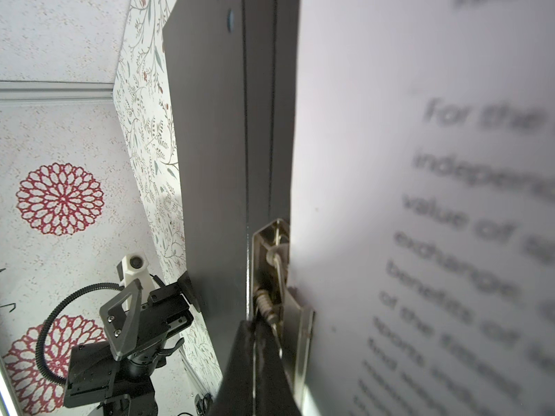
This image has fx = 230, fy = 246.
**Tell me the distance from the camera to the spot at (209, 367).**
48.2 centimeters

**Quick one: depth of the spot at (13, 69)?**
41.6 centimeters

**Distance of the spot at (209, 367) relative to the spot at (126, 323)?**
28.5 centimeters

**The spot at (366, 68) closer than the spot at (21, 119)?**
Yep

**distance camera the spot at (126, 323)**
26.7 centimeters

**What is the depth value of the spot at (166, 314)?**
34.0 centimeters

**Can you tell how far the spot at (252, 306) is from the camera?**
9.4 centimeters

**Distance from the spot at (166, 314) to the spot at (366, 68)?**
39.1 centimeters

